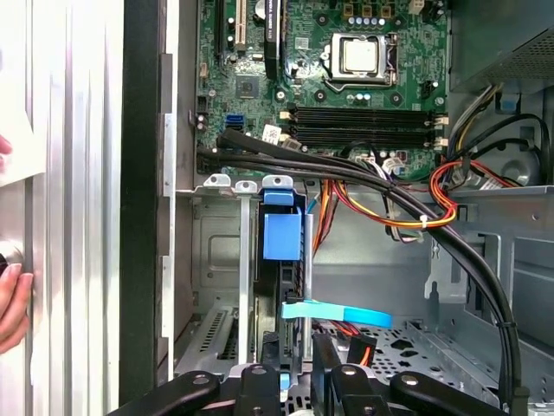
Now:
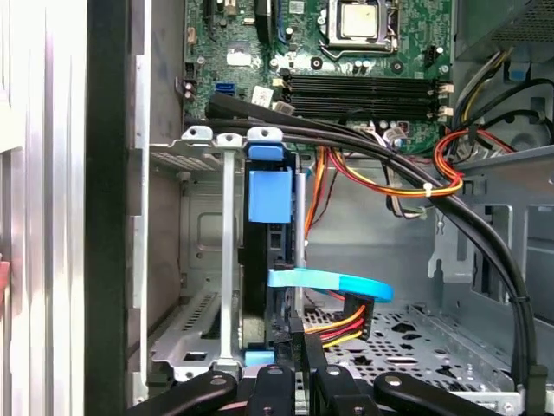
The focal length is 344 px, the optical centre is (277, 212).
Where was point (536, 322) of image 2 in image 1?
[521, 345]
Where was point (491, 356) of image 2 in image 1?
[482, 373]
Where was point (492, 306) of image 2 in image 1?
[484, 326]
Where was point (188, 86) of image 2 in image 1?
[200, 118]
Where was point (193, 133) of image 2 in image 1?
[214, 180]
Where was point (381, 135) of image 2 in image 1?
[381, 165]
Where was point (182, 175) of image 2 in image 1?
[194, 200]
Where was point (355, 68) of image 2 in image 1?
[356, 100]
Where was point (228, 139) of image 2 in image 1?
[245, 185]
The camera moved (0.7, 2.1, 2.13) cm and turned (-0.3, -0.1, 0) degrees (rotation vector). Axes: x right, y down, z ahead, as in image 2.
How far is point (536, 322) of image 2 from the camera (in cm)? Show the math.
Match in image 1: (521, 345)
Lens distortion: small
With the camera's turn undone = (521, 345) rotated by (0.3, 0.1, 0) degrees = (521, 343)
Disparity in y = 343 - 322 = 21 px
Pixels from centre = 343 - 212 = 131 px
Depth = (focal length * move down - pixels from centre * move ahead) / disparity = (344 * 2.1 - 131 * 2.13) / 21 = (722.4 - 279.03) / 21 = 443.37 / 21 = 21.1 cm
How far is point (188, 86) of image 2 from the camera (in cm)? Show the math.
Match in image 1: (200, 118)
Lens distortion: small
With the camera's turn undone = (200, 118) rotated by (0.3, 0.1, 0) degrees = (201, 116)
Disparity in y = 116 - 86 = 30 px
Pixels from centre = 116 - 212 = -96 px
Depth = (focal length * move down - pixels from centre * move ahead) / disparity = (344 * 2.1 - (-96) * 2.13) / 30 = (722.4 - (-204.48)) / 30 = 926.88 / 30 = 30.9 cm
